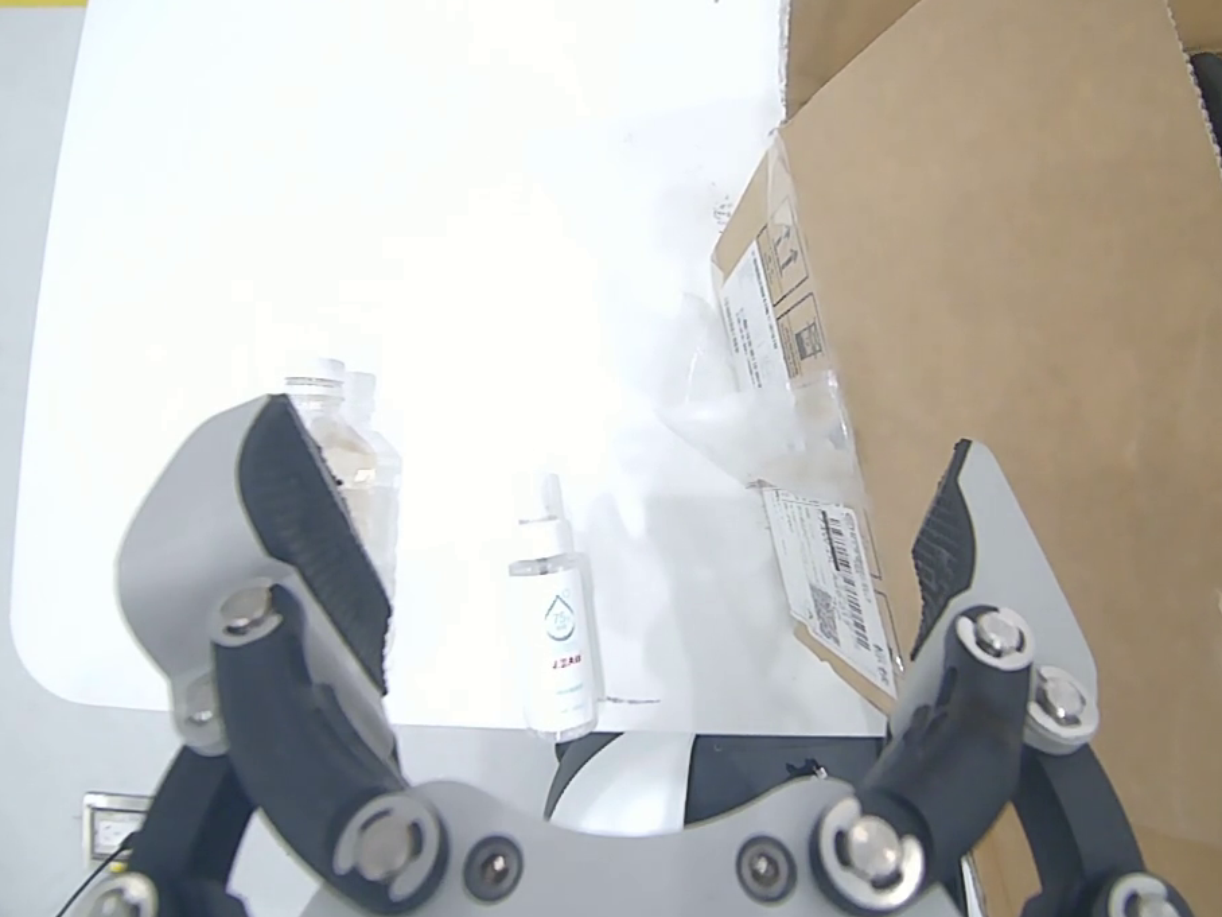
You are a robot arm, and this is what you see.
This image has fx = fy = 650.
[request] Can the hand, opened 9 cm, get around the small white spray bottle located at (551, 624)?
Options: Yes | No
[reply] Yes
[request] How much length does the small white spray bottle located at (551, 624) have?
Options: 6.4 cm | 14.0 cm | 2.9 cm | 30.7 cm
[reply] 14.0 cm
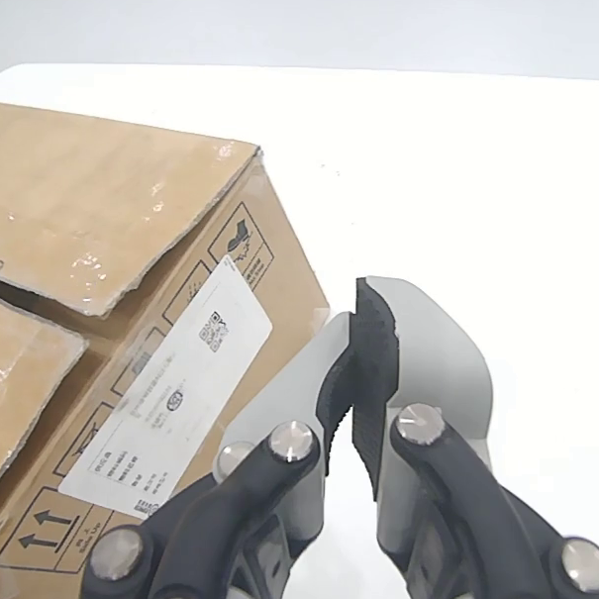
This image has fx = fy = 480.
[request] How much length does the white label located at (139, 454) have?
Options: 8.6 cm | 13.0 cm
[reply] 13.0 cm
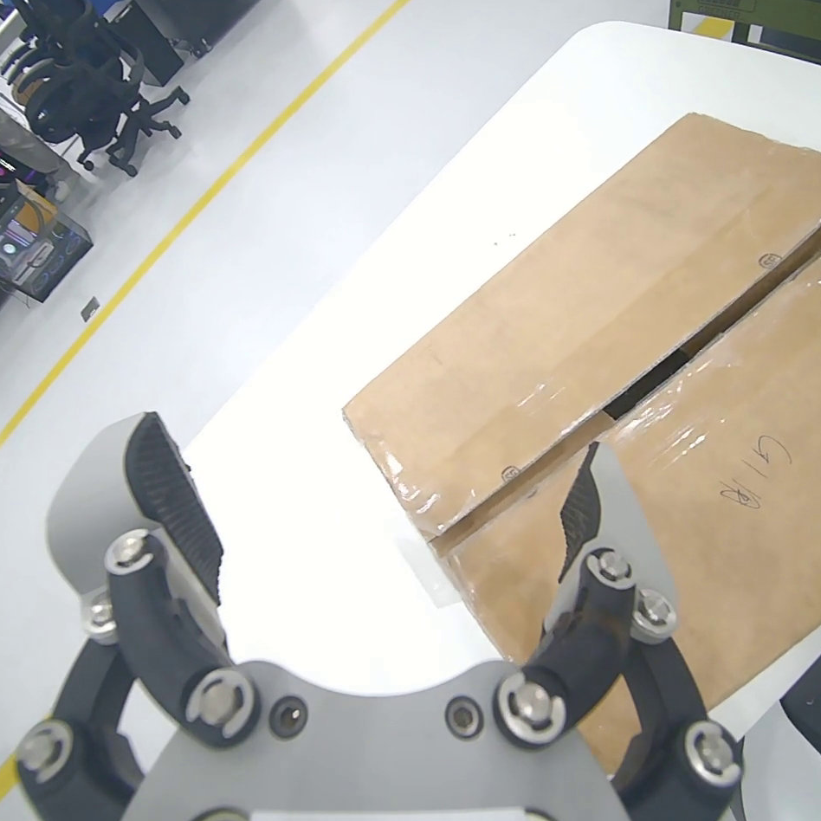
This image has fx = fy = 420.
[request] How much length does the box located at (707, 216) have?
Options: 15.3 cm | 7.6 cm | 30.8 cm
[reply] 30.8 cm
